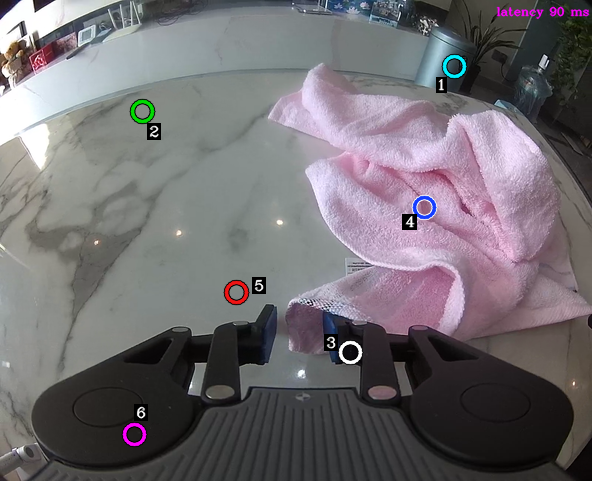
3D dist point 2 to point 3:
336 mm
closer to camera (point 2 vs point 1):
point 2
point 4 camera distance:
192 mm
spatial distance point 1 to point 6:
1271 mm
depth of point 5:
167 mm
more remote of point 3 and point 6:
point 3
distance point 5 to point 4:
148 mm
